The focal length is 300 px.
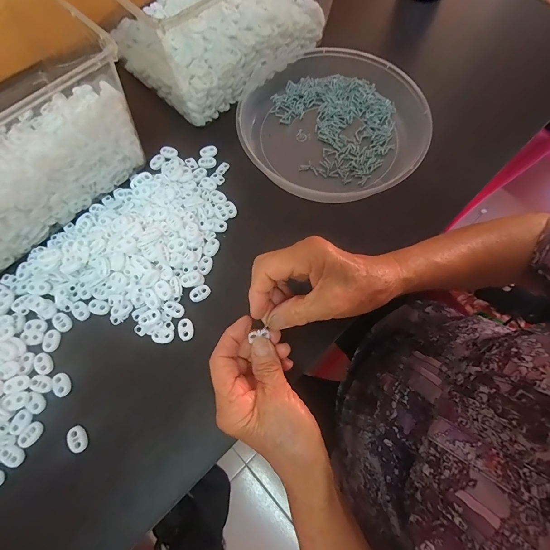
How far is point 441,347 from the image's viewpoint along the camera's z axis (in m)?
0.35

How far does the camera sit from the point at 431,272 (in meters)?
0.26

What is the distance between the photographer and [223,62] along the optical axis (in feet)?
1.20

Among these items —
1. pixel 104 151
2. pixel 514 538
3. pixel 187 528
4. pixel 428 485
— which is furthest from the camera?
pixel 187 528

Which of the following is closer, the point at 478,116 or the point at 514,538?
the point at 514,538

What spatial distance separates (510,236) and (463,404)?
161 mm

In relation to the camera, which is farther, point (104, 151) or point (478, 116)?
point (478, 116)

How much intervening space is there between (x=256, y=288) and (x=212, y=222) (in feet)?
0.49

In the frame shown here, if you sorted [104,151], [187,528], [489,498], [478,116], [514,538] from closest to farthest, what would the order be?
[514,538], [489,498], [104,151], [478,116], [187,528]

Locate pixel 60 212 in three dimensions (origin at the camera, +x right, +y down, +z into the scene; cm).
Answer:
(-24.4, -7.1, 34.4)

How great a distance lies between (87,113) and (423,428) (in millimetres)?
447

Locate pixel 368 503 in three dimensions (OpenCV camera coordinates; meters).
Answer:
(0.103, 0.252, 0.335)

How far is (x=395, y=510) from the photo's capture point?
0.941 feet

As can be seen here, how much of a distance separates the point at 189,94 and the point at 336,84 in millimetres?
211

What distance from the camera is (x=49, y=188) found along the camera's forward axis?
0.31 metres

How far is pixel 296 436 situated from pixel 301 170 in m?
0.30

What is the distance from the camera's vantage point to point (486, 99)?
624 mm

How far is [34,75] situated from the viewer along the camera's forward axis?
17.67 inches

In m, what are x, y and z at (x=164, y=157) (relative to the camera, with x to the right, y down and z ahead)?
(-0.144, -0.153, 0.394)

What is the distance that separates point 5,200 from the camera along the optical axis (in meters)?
0.28

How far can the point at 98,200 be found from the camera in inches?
14.65

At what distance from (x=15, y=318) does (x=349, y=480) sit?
0.42 meters

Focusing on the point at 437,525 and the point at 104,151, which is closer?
the point at 437,525
